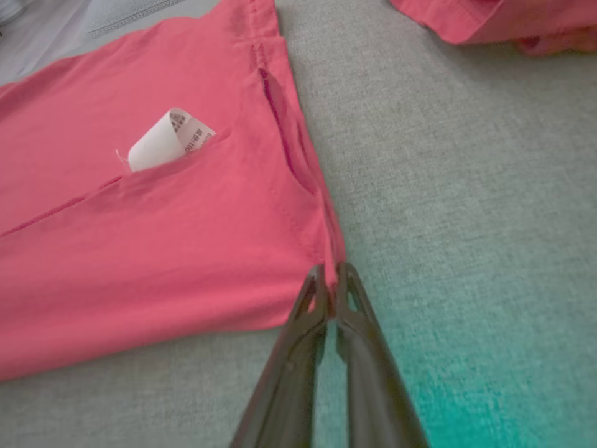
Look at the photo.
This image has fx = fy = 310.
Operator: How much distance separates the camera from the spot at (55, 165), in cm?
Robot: I'd say 18.5 centimetres.
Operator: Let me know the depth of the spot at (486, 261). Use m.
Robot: Roughly 0.097 metres.
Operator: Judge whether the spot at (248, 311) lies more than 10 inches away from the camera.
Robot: nope
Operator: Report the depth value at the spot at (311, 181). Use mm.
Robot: 122 millimetres from the camera.
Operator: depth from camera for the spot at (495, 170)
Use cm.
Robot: Maybe 11.2 centimetres.
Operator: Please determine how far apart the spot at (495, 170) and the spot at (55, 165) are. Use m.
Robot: ~0.225 metres
